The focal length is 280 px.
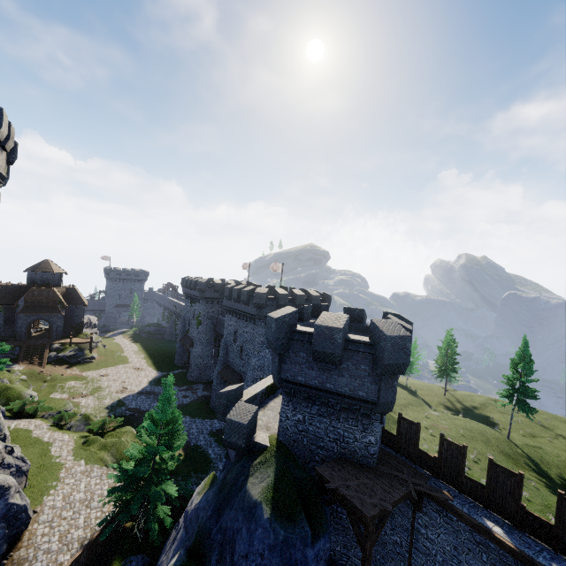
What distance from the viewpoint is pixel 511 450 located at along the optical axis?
38.7 metres

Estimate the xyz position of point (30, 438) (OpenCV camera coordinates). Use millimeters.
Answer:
(-22709, 13959, 25453)

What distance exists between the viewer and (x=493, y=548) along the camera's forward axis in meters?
10.2

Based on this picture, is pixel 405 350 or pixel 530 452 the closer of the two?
pixel 405 350

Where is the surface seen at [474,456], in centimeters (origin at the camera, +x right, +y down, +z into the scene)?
(2305, 2092, 3406)

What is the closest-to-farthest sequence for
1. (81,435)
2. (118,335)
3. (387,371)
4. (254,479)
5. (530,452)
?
(387,371)
(254,479)
(81,435)
(530,452)
(118,335)

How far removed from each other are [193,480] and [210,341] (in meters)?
26.0

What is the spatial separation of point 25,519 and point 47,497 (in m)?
2.88

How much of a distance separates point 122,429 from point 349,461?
82.1 ft

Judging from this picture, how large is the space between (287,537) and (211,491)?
231 inches

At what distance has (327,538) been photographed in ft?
37.6

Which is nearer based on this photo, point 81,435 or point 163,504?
point 163,504

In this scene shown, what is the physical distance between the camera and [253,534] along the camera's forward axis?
11.8 meters

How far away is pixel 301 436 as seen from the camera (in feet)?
47.6

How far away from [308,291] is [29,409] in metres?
32.8

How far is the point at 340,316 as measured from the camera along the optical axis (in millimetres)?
13727

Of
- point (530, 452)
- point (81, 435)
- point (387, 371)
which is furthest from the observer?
point (530, 452)

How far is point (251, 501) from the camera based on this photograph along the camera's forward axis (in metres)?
12.7

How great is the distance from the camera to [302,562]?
1089 cm

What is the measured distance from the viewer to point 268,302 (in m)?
32.5

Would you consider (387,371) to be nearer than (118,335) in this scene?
Yes

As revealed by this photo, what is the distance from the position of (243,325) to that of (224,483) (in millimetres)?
21516

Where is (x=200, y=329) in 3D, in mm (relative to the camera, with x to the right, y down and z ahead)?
(-14281, 8019, 48875)
